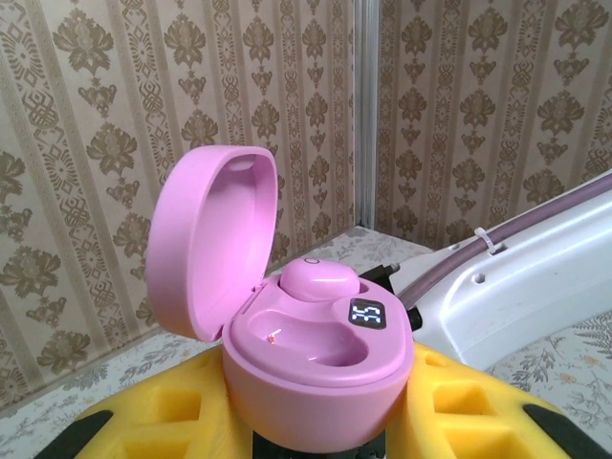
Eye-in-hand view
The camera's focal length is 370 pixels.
**Question:** is the surface at (565, 79) closer than 50 inches to the camera
Yes or no?
**Answer:** Yes.

**Question:** Tell me the distance from the viewpoint to the surface at (107, 291).
**Answer:** The surface at (107, 291) has a depth from the camera of 22.5 inches.

**Question:** Which sits further from the lens, the surface at (490, 314) or the surface at (316, 388)?
**Answer:** Of the surface at (316, 388) and the surface at (490, 314), the camera is farther from the surface at (490, 314).

**Question:** Please report the distance between the lens and the surface at (482, 30).
**Answer:** The picture puts the surface at (482, 30) at a depth of 26.3 inches.

**Question:** Say which is nearer to the lens: the surface at (391, 400) or the surface at (8, 250).
**Answer:** The nearer to the camera, of the surface at (391, 400) and the surface at (8, 250), is the surface at (391, 400).

